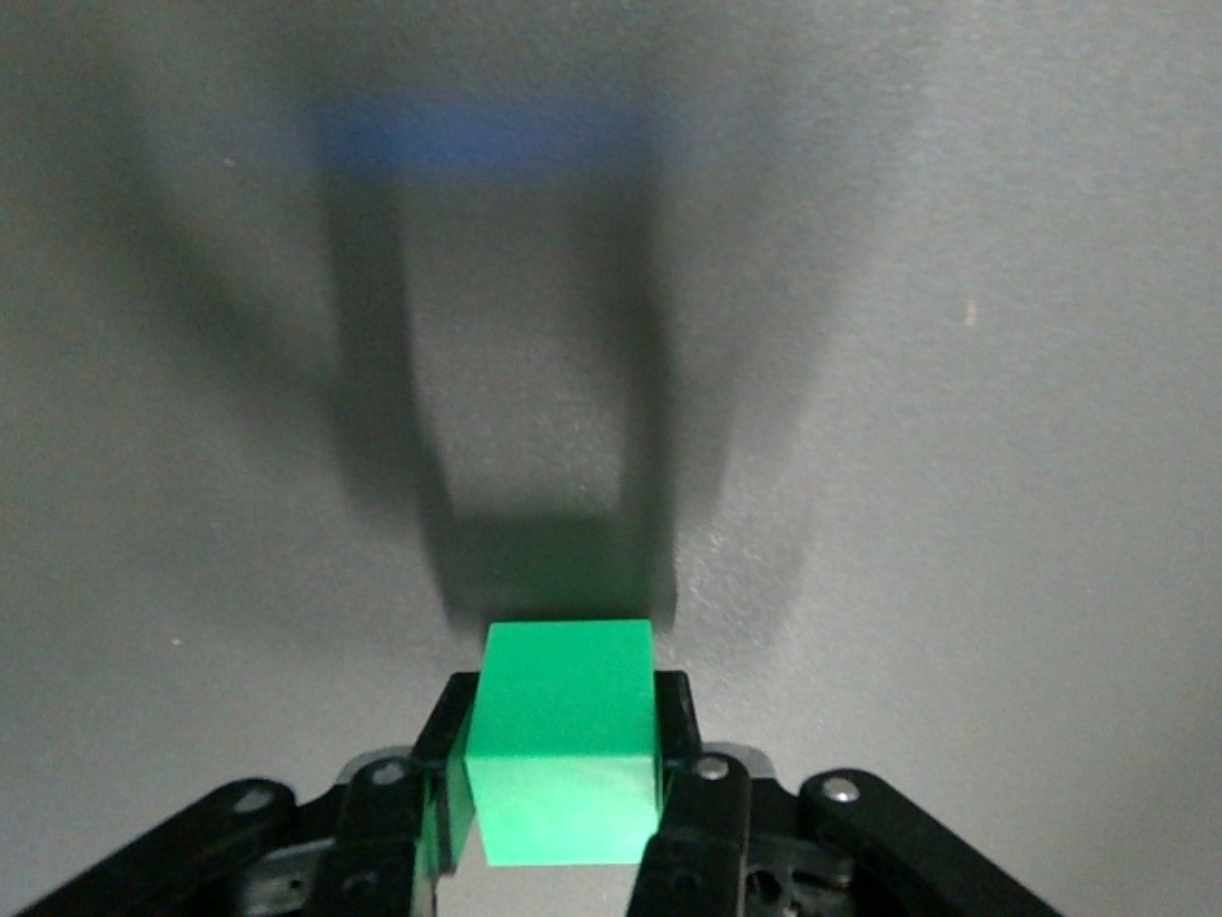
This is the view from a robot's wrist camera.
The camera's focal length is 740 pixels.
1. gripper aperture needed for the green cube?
roughly 3.4 cm
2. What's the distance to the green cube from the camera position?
roughly 13.3 cm
